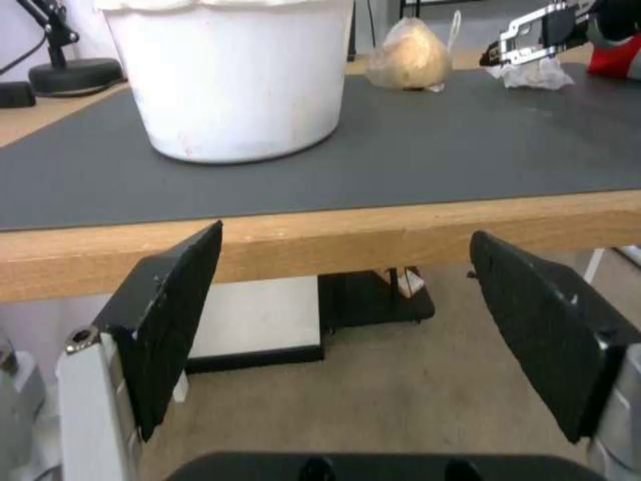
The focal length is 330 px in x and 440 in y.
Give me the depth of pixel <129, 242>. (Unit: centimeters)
16.3 cm
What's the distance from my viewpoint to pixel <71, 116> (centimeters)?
35.0 cm
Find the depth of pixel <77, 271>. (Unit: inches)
6.3 in
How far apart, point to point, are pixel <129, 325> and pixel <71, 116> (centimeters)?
37.4 cm
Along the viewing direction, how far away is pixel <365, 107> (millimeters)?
368 mm
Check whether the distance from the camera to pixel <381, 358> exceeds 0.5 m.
yes
